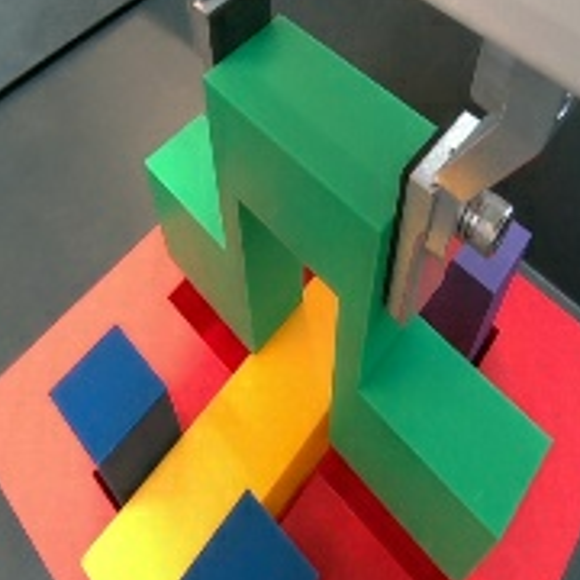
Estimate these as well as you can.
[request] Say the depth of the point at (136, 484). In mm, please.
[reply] 192 mm
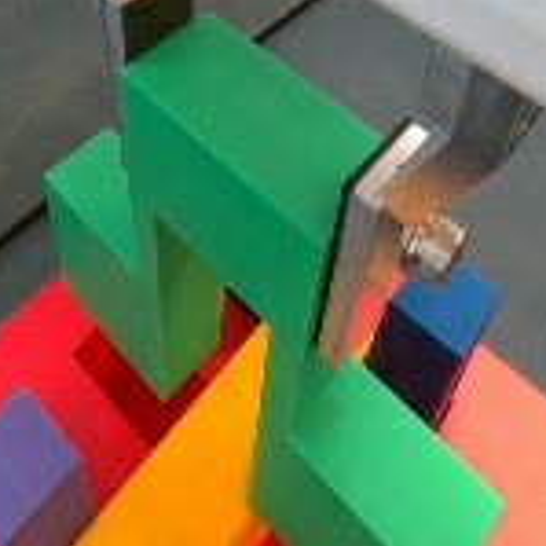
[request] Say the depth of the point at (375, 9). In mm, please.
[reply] 530 mm
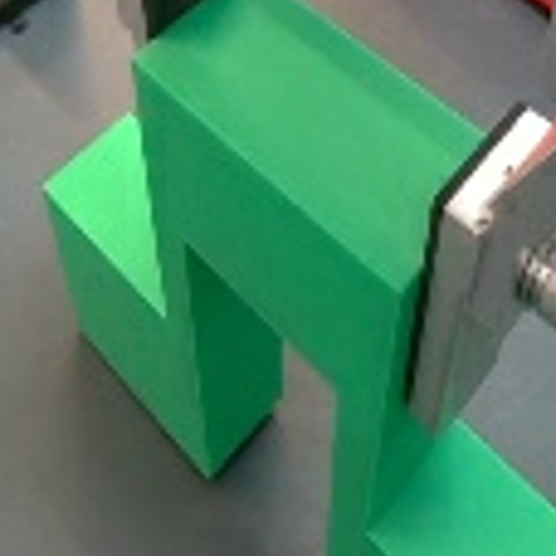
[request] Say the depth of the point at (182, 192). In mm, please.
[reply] 153 mm
